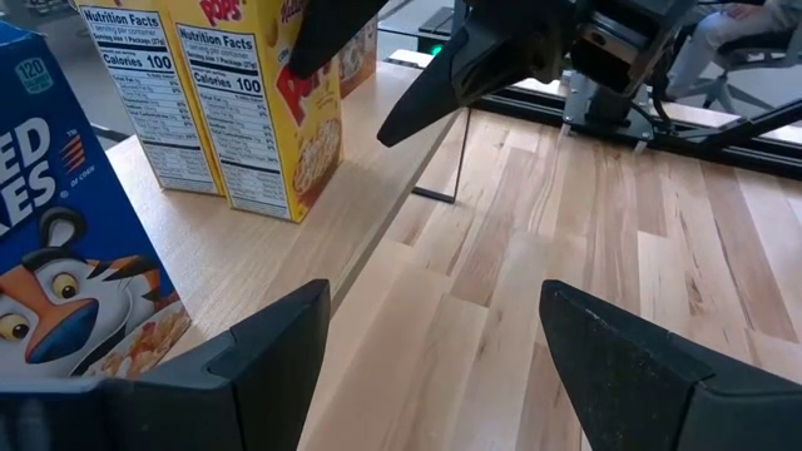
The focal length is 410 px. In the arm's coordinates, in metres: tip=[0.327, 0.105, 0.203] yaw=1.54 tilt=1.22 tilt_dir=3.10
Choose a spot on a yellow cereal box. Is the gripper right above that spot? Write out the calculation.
Yellow cereal box: at (132, 30)
Where the gripper would land: below the image
Error right in the image ≈ -0.130 m
Error up in the image ≈ 0.116 m
Image right, in the arm's axes = (cos(yaw), sin(yaw)) = (cos(1.54), sin(1.54)) = (0.031, 1.000)
Image up, in the arm's axes = (-sin(yaw), cos(yaw)) = (-1.000, 0.031)
Move = error right × image right + error up × image up = -0.130 × (0.031, 1.000) + 0.116 × (-1.000, 0.031) = (-0.120, -0.126) m
Target = tip + move = (0.327, 0.105) + (-0.120, -0.126) = (0.207, -0.021) m
Length of the move = √((-0.120)² + (-0.126)²) = 0.174 m
Lined up (within 0.02 m)? 0.174 ≥ 0.02, so no
